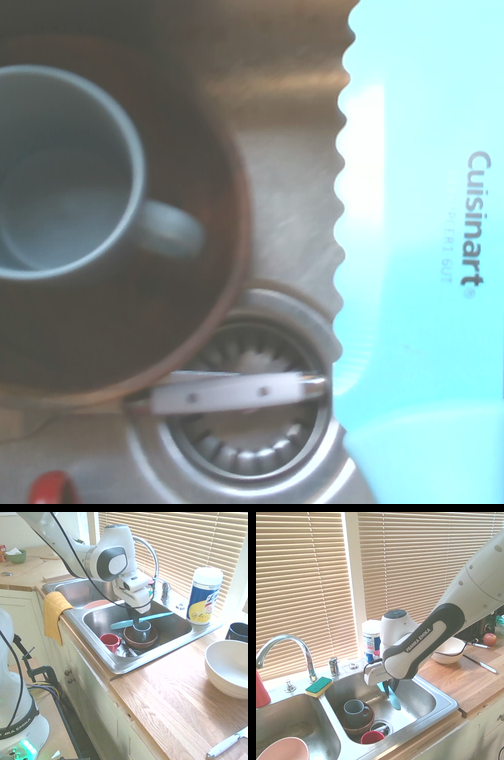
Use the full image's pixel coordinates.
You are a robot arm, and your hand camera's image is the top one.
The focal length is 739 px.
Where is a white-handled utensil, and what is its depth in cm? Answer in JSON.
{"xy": [237, 393], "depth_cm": 36.2}
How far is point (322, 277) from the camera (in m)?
0.39
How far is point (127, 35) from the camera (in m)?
0.37
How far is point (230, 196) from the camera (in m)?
0.35
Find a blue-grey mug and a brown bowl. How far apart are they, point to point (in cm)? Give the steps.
Blue-grey mug: at (31, 174), depth ≈ 35.8 cm
Brown bowl: at (75, 347), depth ≈ 35.3 cm
Gap in the image plane ≈ 8.5 cm
Depth gap = 35.8 - 35.3 = 0.5 cm
Distance = sqrt(gap in the image plane^2 + depth gap^2) = sqrt(8.5^2 + 0.5^2) = 8.5 cm
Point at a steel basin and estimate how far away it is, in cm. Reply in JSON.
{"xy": [281, 162], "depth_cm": 40.1}
